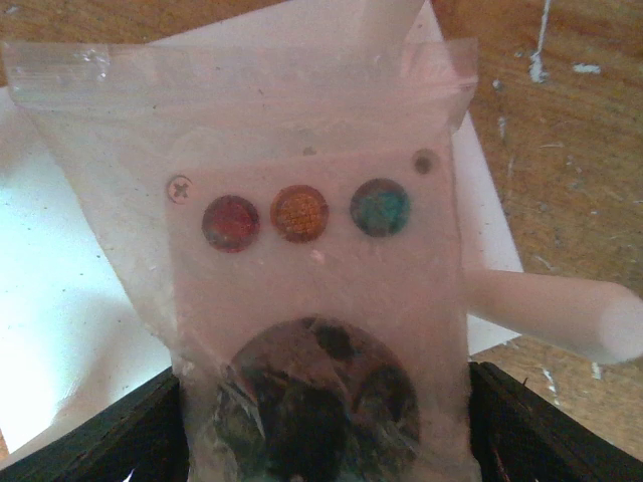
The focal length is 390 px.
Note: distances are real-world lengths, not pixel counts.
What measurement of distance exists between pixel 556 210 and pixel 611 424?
79 millimetres

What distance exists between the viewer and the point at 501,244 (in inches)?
4.75

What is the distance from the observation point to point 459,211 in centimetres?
12.0

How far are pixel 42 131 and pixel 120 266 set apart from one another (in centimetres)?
4.5

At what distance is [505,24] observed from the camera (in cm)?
13.7

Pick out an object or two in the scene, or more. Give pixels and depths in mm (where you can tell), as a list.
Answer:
- clear zip bag [302,151]
- white peg [548,314]: 69 mm

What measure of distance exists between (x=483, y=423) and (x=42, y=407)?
0.118 m

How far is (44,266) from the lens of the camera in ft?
0.361

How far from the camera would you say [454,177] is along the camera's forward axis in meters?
0.118

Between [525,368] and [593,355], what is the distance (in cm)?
8.1

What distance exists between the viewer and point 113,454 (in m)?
0.060

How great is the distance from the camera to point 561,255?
0.452ft

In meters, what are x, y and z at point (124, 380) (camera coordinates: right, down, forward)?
(-0.059, 0.039, 0.112)

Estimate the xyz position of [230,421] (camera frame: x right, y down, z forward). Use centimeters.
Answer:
(-1.9, 3.4, 7.6)

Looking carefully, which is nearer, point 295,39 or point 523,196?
point 295,39

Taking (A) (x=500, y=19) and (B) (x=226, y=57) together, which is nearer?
(B) (x=226, y=57)

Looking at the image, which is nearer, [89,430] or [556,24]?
[89,430]

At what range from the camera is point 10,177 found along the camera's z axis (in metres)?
0.109
